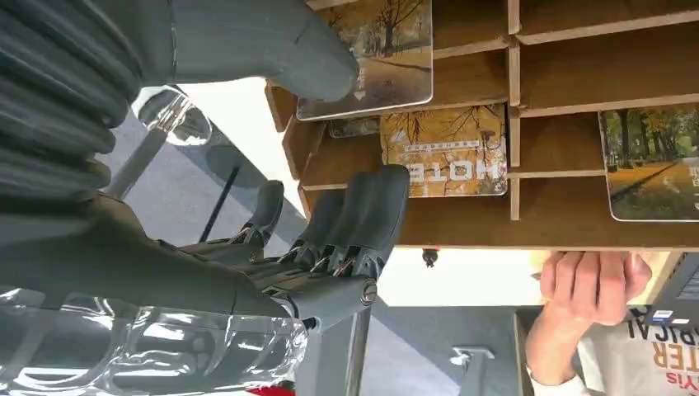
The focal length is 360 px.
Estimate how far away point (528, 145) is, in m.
0.167
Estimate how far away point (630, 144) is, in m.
0.143
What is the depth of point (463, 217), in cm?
19.2
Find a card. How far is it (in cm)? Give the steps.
Location: (448, 143)
Endpoints: (382, 153), (505, 149)
Apparent span = √((505 − 382)² + (153 − 149)²) = 123 px
True span ≈ 5.6 cm
Depth = focal length × true span / apparent span = 360 × 5.6 / 123 = 16.4 cm
